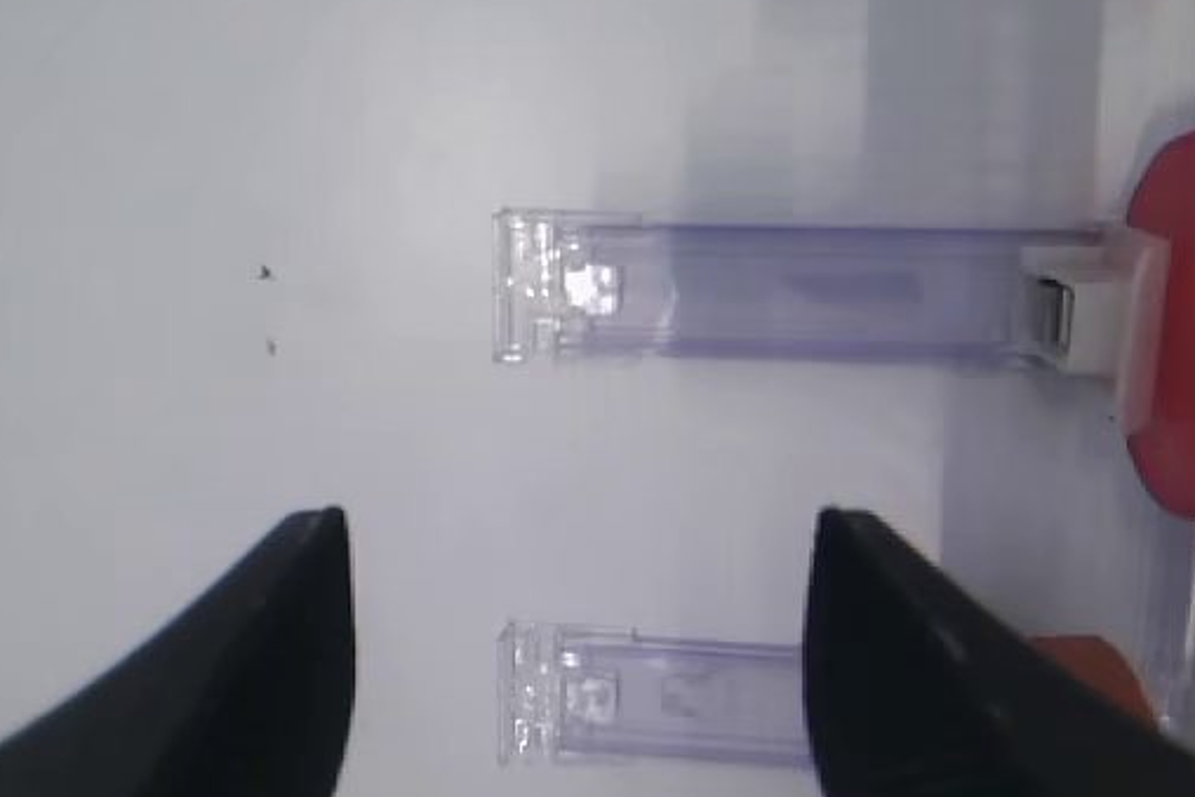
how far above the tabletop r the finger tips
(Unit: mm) 171 mm
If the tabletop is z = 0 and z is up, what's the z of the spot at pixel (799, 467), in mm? 0 mm
